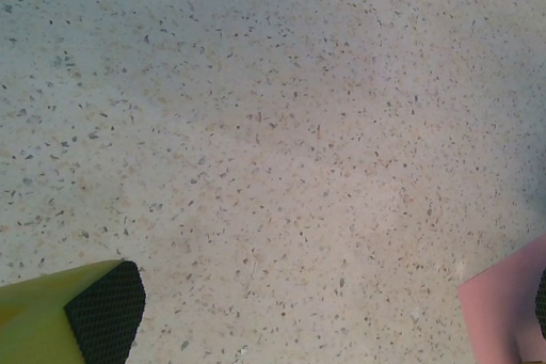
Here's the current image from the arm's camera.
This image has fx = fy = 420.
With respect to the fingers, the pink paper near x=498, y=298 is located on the right.
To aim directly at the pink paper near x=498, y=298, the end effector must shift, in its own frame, down.
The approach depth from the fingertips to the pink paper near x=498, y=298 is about 0.161 m.
